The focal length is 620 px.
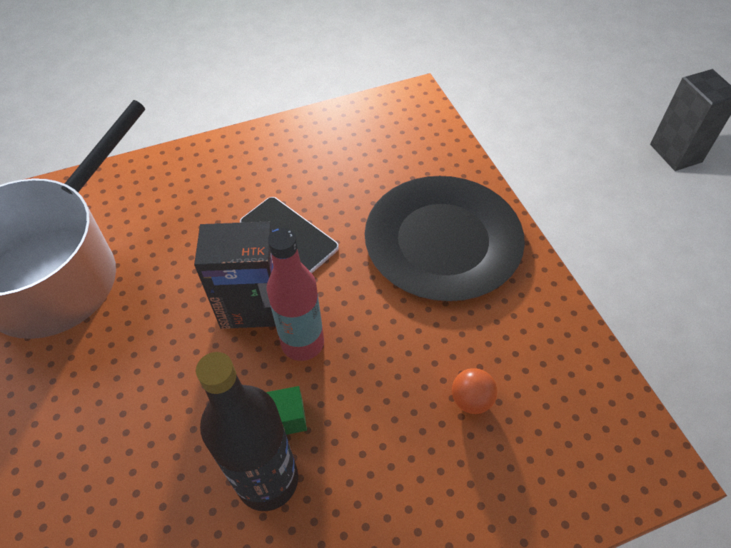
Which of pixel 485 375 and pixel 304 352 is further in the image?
pixel 304 352

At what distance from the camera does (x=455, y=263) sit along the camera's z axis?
931 mm

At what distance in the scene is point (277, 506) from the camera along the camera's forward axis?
2.395 ft

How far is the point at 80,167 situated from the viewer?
2.934 ft

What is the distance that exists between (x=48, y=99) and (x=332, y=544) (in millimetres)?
2000

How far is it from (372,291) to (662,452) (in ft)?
1.409

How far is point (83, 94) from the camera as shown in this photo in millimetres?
2160

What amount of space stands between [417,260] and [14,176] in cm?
156.9

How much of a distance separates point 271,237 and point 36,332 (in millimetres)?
415

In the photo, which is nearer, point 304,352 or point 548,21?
point 304,352

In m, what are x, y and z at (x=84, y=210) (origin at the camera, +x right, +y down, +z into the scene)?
(-0.408, -0.092, 0.905)

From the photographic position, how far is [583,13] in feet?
7.849

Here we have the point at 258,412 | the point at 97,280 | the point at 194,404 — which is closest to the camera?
the point at 258,412

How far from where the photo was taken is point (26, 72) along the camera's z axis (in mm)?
2234

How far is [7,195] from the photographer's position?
0.898m

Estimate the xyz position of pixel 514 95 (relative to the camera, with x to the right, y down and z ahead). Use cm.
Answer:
(50.8, -61.1, 212.5)

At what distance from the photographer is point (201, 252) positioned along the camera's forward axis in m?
0.759
